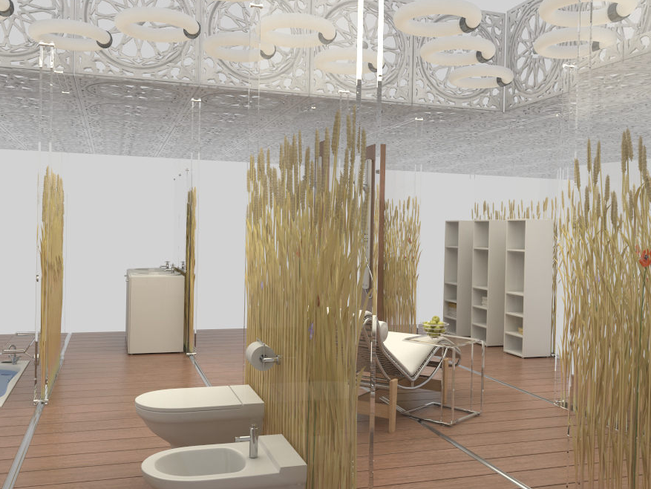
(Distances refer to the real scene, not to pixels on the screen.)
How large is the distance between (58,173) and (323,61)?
3589 mm

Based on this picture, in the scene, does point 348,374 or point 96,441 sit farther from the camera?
point 96,441

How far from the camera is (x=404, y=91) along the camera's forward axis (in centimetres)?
767

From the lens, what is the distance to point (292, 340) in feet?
9.21

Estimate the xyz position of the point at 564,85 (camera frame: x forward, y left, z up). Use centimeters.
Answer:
(498, -181, 120)

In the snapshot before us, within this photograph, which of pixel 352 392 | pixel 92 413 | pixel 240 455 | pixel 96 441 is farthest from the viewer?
pixel 92 413

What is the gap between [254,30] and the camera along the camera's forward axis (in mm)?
3690

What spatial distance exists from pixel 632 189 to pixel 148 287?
513cm

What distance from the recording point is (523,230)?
24.0 feet

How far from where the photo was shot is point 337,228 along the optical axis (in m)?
2.27

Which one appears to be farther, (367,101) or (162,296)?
(162,296)

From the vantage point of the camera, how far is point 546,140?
7169 mm

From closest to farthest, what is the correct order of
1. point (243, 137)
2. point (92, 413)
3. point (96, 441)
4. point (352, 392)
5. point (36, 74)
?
1. point (352, 392)
2. point (96, 441)
3. point (92, 413)
4. point (36, 74)
5. point (243, 137)

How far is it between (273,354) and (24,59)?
16.1 feet

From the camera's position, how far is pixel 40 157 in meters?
4.69

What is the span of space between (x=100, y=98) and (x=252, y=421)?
18.4ft

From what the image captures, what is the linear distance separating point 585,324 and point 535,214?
4649 mm

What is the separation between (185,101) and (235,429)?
209 inches

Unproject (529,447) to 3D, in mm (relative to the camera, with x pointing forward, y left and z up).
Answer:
(4021, -1244, -1237)

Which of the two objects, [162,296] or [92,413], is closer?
[92,413]

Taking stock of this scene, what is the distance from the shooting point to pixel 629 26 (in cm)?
267

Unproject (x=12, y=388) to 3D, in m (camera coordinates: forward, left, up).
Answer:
(5.21, 2.47, -1.13)

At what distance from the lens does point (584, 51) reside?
2.93 meters
